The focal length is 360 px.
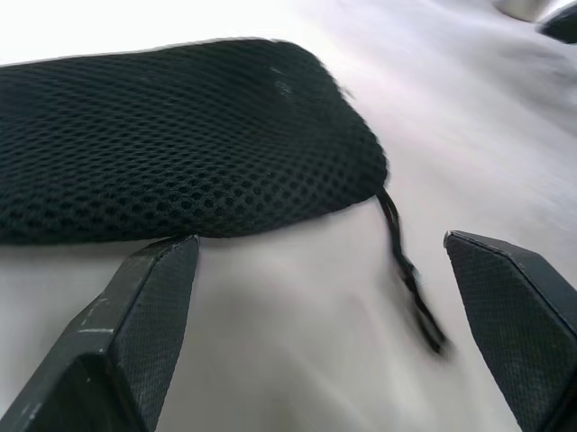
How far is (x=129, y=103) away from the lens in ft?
0.397

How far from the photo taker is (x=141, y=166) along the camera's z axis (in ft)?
0.344

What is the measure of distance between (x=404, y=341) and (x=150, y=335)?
0.076 m

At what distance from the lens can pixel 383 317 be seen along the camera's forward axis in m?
0.113

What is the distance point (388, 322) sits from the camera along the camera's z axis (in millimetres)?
112

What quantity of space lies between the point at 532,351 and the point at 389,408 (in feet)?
0.151

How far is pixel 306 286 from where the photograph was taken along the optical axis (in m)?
0.111

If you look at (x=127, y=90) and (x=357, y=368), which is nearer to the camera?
(x=357, y=368)

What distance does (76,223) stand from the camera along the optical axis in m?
0.091

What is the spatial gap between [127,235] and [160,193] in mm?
14

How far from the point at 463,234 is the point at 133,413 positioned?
8.8 centimetres

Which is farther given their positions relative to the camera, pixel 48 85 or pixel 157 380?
pixel 48 85

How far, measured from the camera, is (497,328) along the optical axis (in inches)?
2.96

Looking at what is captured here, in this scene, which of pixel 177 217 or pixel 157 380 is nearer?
pixel 157 380

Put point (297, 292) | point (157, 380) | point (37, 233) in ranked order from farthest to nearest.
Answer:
point (297, 292) → point (37, 233) → point (157, 380)

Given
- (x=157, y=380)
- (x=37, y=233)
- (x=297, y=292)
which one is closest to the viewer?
(x=157, y=380)

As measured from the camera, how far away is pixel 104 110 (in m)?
0.117

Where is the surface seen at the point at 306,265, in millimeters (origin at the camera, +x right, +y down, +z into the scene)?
(6, 16, 115)

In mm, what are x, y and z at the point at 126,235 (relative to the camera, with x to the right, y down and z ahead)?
(-42, 5, 93)

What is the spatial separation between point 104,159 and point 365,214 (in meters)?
0.090

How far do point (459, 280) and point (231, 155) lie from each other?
7.5cm

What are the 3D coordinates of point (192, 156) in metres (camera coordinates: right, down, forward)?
(-0.030, -0.019, 0.110)

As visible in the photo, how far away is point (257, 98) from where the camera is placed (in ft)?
0.447
